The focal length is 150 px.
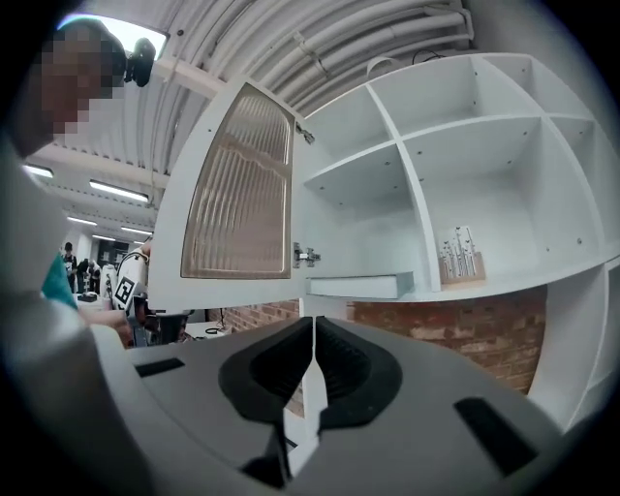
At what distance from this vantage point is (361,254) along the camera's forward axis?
1.706ft

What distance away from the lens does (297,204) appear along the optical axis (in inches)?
15.05

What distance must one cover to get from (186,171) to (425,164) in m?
0.525

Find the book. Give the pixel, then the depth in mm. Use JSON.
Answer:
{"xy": [357, 284], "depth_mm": 223}

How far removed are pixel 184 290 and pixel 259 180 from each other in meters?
0.256

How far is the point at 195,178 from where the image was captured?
7.62 inches

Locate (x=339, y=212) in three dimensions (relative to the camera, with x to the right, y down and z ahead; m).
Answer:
(0.107, -0.136, 0.565)

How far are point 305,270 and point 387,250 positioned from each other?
0.295 meters

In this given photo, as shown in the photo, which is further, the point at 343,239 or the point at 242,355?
the point at 343,239

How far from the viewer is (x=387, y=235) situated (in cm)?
47.3

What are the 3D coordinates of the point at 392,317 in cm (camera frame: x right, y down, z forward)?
(29.7, 26.1, 47.3)

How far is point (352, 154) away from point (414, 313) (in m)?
0.693

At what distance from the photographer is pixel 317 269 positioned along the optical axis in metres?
0.402

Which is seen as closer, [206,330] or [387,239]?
[387,239]

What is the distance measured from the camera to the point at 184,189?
7.07 inches

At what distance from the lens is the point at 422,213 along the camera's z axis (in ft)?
0.712

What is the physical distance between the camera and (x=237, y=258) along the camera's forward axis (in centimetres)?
24.4

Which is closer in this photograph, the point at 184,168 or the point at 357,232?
the point at 184,168
